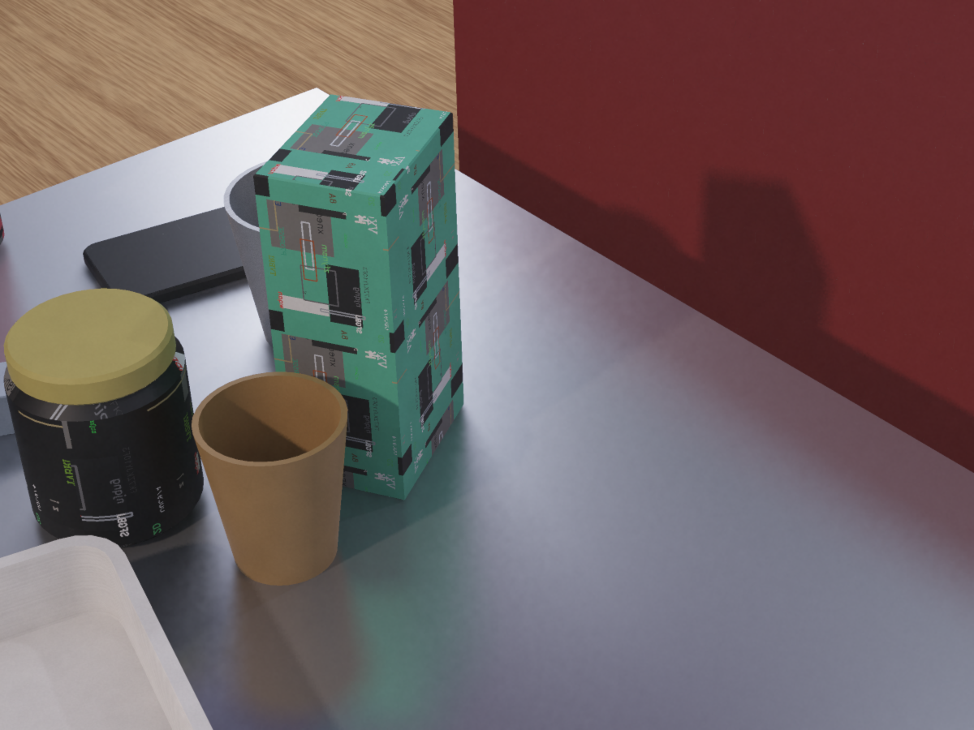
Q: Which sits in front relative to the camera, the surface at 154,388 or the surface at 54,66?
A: surface at 154,388
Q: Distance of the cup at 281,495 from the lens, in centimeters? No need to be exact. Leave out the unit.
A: 77
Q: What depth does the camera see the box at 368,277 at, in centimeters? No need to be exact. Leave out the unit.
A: 78
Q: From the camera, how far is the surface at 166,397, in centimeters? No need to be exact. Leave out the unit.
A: 80
